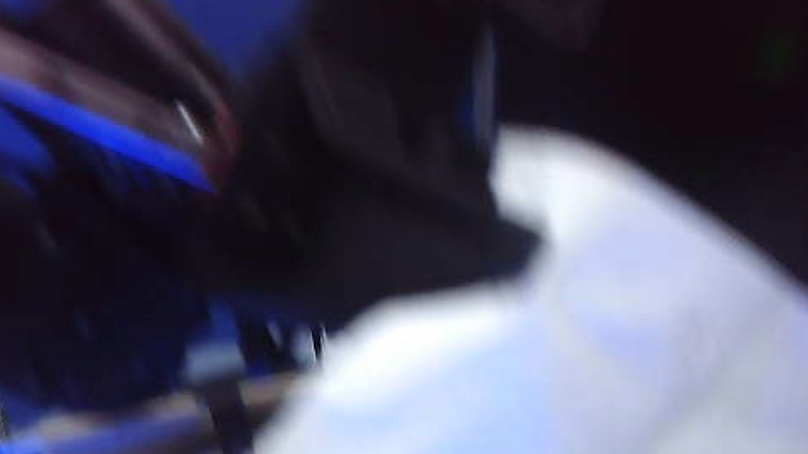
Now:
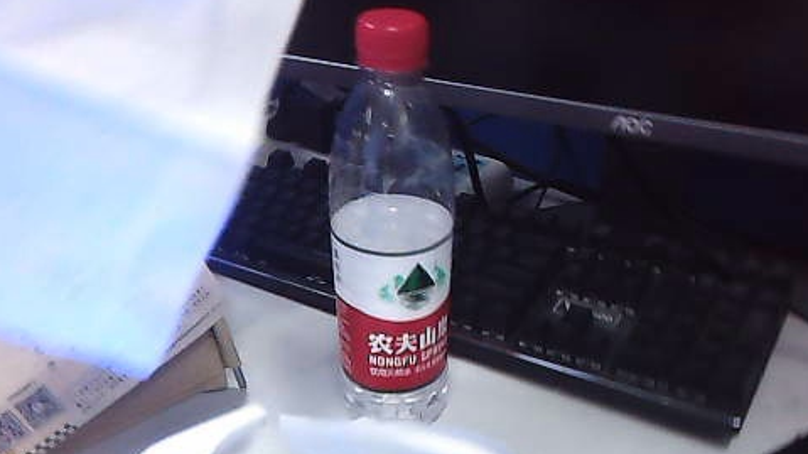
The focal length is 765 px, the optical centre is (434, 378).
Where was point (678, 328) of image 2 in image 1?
out of view
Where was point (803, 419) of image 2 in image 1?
out of view
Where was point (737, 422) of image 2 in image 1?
out of view
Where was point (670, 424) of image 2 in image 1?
out of view
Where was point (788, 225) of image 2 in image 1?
out of view
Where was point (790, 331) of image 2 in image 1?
out of view
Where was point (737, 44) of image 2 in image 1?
out of view
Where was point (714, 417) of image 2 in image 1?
out of view
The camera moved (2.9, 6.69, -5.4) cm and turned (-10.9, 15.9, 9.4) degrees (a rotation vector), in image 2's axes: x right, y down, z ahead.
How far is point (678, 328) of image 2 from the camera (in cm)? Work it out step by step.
In image 1: out of view, so can't triangulate
Estimated depth ~ 46.2 cm
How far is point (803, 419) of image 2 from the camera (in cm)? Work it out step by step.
In image 1: out of view, so can't triangulate
Estimated depth ~ 46.5 cm
